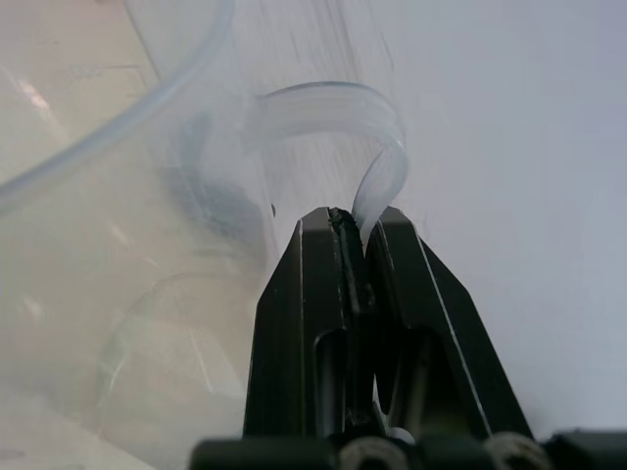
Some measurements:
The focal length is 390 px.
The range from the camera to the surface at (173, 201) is 14 cm.
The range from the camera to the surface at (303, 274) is 6 cm.
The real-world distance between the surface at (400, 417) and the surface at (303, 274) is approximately 3 cm.
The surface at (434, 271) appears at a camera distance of 6 cm.
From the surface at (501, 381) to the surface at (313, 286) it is 3 cm.
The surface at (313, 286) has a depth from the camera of 6 cm.
